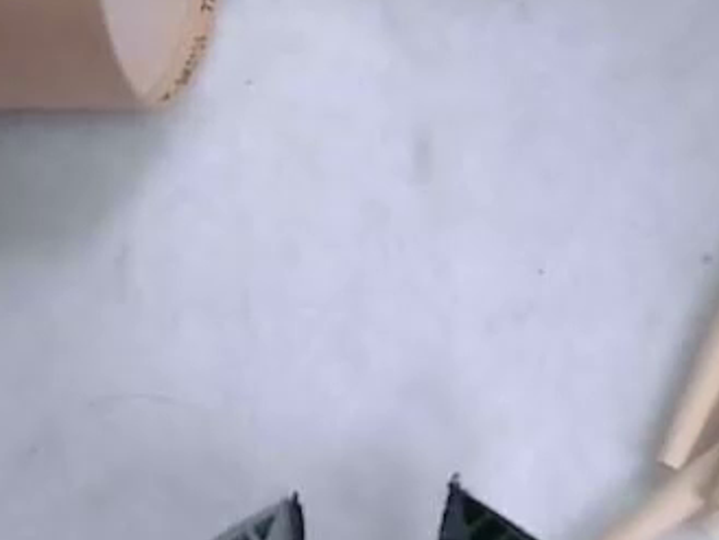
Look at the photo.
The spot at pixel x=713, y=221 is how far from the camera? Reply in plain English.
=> From the lens, the spot at pixel x=713, y=221 is about 14.7 cm away.
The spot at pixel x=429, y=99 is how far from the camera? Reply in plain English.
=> From the lens, the spot at pixel x=429, y=99 is about 16.3 cm away.
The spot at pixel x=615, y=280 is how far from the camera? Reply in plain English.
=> From the lens, the spot at pixel x=615, y=280 is about 15.0 cm away.
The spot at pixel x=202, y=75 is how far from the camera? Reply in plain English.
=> From the lens, the spot at pixel x=202, y=75 is about 17.4 cm away.
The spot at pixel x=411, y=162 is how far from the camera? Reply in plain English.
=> From the lens, the spot at pixel x=411, y=162 is about 16.2 cm away.
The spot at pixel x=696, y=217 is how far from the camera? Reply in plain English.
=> From the lens, the spot at pixel x=696, y=217 is about 14.8 cm away.
